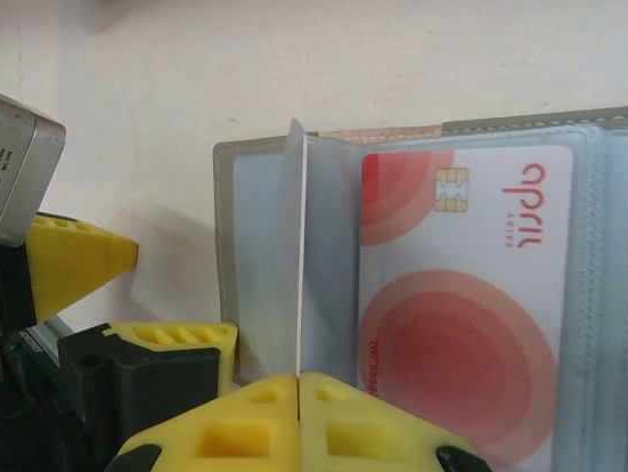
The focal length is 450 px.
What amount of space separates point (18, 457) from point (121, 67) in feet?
0.663

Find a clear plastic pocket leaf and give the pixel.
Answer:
[299, 247]

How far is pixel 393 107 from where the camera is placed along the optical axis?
139 mm

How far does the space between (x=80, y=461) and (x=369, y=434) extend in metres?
0.104

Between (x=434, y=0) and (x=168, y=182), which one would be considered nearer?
(x=434, y=0)

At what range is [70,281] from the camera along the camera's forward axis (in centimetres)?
23.0

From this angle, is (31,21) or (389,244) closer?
(389,244)

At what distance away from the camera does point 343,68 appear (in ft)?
0.492

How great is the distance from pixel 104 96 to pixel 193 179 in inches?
4.21

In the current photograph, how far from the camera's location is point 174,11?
0.693 feet

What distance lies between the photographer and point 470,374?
119 millimetres

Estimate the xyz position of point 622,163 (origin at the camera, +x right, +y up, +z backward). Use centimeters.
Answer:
(6.5, 1.5, -9.7)

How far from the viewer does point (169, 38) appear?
21.6cm

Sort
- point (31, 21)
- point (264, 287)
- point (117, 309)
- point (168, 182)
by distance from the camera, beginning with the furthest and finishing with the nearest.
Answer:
point (31, 21) → point (117, 309) → point (168, 182) → point (264, 287)

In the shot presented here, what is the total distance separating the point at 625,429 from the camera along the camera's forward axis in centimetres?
10.0

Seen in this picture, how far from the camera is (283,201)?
15.3 centimetres

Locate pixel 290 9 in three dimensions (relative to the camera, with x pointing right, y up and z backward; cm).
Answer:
(-0.9, 8.3, -16.4)

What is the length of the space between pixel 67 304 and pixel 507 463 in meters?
0.218
